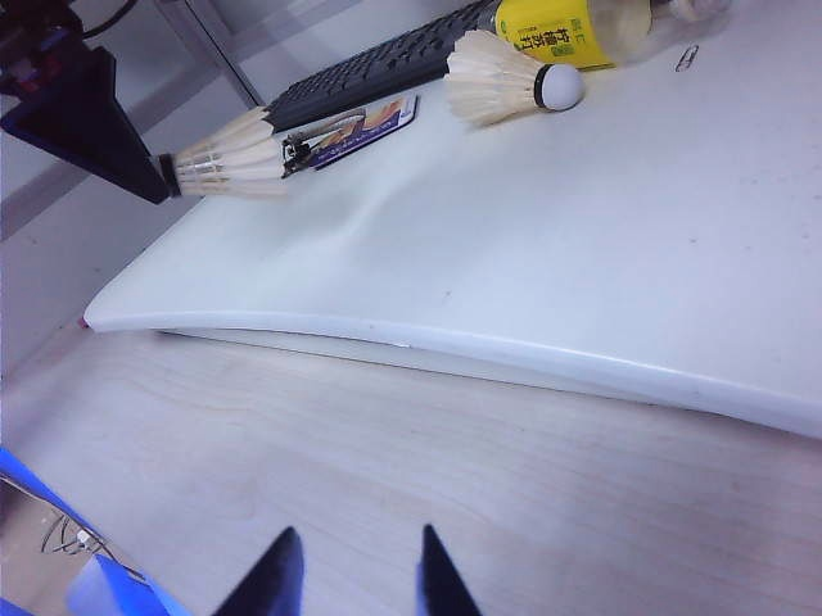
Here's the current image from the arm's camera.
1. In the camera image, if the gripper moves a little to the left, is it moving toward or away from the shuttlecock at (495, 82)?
Away from
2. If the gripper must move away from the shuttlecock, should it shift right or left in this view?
Left
